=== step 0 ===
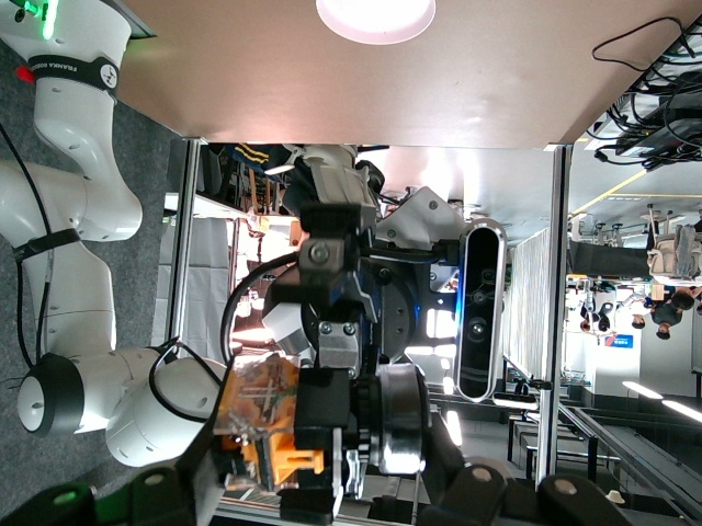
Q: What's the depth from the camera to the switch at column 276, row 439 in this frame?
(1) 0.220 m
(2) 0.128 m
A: (2)
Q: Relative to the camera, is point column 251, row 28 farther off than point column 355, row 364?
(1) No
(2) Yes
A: (2)
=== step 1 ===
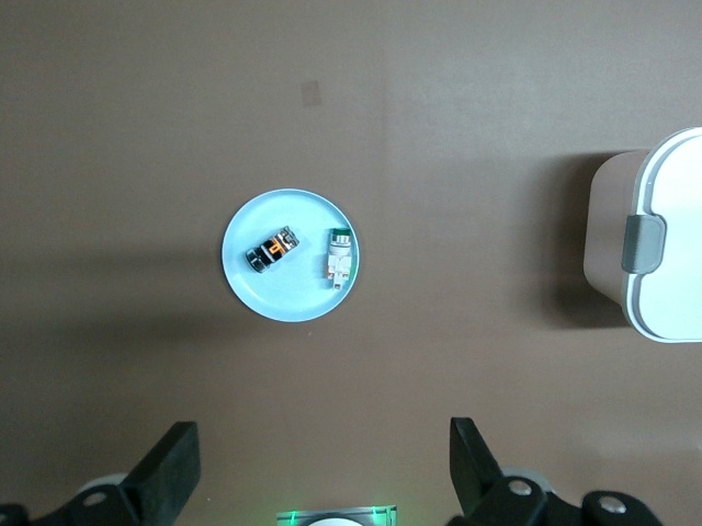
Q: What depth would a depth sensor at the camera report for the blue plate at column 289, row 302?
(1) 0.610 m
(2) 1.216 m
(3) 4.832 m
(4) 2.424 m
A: (1)
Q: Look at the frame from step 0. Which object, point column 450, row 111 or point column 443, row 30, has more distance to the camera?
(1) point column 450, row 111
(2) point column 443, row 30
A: (1)
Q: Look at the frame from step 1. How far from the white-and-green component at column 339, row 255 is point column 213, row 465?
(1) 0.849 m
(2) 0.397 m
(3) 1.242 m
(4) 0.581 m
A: (2)
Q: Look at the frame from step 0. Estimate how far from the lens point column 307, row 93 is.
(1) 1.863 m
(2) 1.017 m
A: (2)
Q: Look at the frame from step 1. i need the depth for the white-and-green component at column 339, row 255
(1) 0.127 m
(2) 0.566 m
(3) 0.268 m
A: (2)
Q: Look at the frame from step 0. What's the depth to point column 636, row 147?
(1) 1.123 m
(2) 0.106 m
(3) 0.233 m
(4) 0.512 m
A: (1)
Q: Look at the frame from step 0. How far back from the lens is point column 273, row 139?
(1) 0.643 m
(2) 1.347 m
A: (2)
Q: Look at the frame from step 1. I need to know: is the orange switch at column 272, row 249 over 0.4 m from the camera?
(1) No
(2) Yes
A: (2)
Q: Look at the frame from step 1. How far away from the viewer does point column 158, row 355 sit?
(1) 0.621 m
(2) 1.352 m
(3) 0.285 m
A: (1)
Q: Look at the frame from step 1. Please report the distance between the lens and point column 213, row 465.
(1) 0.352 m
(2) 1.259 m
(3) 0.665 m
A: (3)
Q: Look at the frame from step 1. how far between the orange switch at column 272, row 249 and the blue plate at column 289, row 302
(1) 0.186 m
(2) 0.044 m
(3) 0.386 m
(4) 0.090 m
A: (4)
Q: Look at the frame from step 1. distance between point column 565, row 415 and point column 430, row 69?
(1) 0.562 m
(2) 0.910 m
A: (1)
